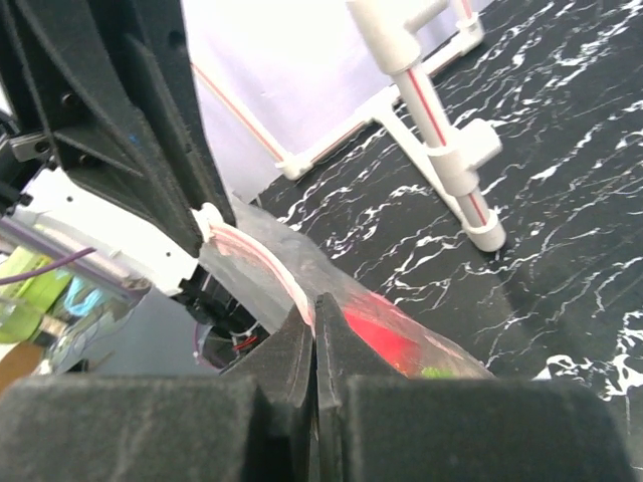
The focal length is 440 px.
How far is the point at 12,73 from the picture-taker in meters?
0.173

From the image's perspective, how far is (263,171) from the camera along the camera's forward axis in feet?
2.832

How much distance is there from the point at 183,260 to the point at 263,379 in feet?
1.540

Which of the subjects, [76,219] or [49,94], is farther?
[76,219]

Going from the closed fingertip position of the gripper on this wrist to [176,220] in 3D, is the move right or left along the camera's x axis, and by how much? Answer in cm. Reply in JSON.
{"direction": "left", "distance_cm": 5.6}

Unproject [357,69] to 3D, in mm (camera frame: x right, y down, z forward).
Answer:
(65, -315, 803)

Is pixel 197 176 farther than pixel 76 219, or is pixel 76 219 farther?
pixel 76 219

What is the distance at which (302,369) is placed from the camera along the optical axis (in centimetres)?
8.3

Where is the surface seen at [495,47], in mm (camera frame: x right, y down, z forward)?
(280, -311, 700)

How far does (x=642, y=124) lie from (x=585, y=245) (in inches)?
6.55

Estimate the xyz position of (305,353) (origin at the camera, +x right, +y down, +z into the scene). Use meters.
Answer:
(-0.003, 0.024, 0.092)

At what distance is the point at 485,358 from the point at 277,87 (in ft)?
1.895

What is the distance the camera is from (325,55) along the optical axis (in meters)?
0.771

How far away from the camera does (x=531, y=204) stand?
19.75 inches

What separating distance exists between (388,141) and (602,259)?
1.256 ft

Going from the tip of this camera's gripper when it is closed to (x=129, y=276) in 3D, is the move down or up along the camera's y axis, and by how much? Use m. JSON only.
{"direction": "down", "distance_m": 0.052}

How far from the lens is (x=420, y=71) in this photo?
32.3 centimetres

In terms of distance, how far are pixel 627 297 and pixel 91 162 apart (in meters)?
0.438

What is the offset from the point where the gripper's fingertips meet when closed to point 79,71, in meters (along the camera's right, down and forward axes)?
(-0.081, -0.079, 0.000)

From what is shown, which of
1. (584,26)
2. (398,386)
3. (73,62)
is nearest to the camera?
(398,386)

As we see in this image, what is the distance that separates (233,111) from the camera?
760 mm

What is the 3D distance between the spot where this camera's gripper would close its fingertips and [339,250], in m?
0.487

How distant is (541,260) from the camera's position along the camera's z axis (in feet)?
1.503

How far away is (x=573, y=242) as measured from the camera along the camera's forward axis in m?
0.449

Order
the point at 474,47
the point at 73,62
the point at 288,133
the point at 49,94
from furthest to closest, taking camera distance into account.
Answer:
the point at 288,133 → the point at 474,47 → the point at 49,94 → the point at 73,62

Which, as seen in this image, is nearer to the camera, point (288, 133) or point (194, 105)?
point (194, 105)

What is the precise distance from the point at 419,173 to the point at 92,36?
0.532 metres
